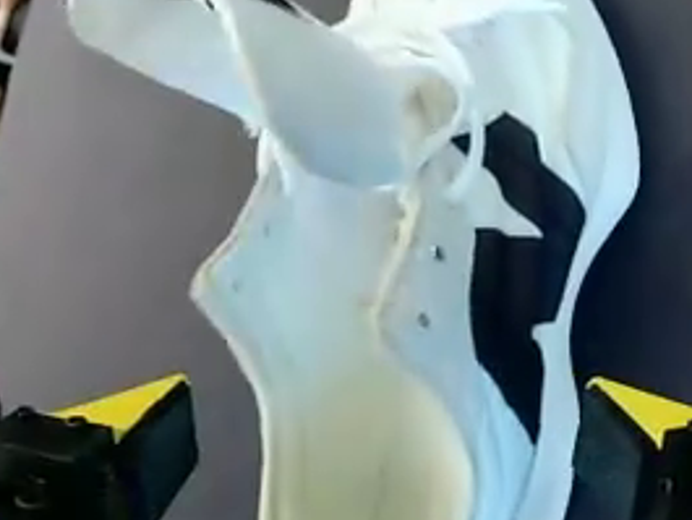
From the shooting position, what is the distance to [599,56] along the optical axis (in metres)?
0.164

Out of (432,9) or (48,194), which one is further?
(48,194)

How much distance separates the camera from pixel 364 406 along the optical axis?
0.162 m

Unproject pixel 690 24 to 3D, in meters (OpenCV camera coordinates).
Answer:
(0.134, -0.088, 0.169)

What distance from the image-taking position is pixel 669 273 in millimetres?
176

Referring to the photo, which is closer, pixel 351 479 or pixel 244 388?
pixel 351 479

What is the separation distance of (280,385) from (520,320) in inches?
2.83

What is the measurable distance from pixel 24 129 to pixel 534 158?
0.657m

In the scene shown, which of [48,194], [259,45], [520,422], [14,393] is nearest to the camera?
[259,45]

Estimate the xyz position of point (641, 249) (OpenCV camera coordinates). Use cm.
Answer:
(10.9, -0.1, 18.4)

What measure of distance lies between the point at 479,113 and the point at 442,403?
0.078 m

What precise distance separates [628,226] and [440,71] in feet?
0.335

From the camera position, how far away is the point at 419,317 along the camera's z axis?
4.65 inches

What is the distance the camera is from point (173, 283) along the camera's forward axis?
35.9cm

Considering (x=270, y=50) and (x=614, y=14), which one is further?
(x=614, y=14)

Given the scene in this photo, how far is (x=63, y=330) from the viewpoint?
18.78 inches

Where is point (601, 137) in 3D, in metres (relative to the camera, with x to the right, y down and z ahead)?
(0.086, -0.040, 0.168)

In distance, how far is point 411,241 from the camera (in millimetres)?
120

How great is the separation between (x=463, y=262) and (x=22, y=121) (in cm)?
68.2

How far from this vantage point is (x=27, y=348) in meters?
0.547

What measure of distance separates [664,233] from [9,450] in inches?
8.01

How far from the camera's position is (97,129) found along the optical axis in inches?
17.86

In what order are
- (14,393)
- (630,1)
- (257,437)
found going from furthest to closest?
(14,393) → (257,437) → (630,1)
